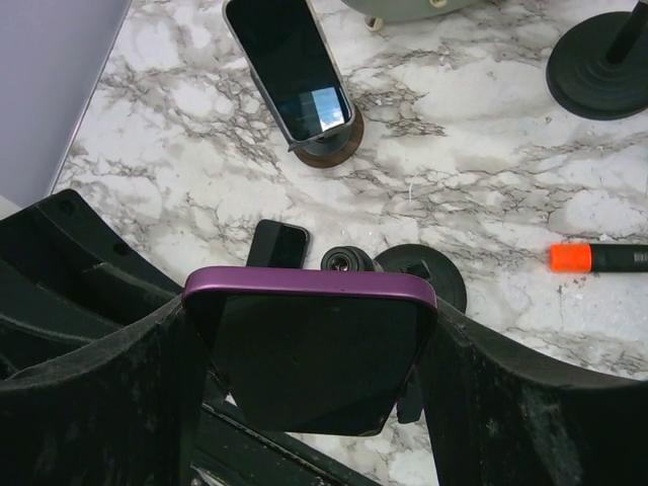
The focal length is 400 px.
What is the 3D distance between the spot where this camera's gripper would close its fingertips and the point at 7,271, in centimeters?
12.5

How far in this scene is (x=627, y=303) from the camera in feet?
1.20

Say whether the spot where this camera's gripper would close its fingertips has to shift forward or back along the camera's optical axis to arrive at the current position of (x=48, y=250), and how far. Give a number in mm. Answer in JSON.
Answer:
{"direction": "forward", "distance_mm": 37}

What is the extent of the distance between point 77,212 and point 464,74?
42.0 cm

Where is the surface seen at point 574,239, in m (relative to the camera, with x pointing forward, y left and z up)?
(0.388, -0.244, 0.006)

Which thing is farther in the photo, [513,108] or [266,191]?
[266,191]

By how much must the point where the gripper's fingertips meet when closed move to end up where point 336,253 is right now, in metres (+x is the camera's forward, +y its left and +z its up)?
(0.050, -0.011, 0.016)

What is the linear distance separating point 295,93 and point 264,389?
31.4cm

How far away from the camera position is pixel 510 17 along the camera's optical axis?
444 millimetres

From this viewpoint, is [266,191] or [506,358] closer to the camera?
[506,358]

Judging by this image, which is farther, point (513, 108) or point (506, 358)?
point (513, 108)

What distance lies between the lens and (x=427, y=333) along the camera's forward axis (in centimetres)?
12.0

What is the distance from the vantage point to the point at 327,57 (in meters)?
0.37

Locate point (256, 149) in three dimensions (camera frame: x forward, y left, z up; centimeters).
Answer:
(51.6, 9.2, 12.6)

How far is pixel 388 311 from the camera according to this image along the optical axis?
107mm

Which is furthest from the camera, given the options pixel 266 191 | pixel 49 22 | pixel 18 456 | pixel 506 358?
pixel 49 22

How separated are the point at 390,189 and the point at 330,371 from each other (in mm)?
340

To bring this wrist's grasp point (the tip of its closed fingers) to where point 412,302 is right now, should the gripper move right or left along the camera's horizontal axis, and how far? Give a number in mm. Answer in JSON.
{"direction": "right", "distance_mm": 28}

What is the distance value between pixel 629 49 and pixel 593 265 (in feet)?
0.67

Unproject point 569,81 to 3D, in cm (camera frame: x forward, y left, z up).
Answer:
(39.9, -24.7, 16.8)

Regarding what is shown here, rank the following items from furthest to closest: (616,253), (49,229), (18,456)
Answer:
(616,253)
(49,229)
(18,456)

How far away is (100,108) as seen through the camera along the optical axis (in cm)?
61.8

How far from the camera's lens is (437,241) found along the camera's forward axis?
42.8 centimetres

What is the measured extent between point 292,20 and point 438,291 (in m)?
0.29

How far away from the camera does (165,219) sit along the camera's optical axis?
0.54 metres

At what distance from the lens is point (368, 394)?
0.15 meters
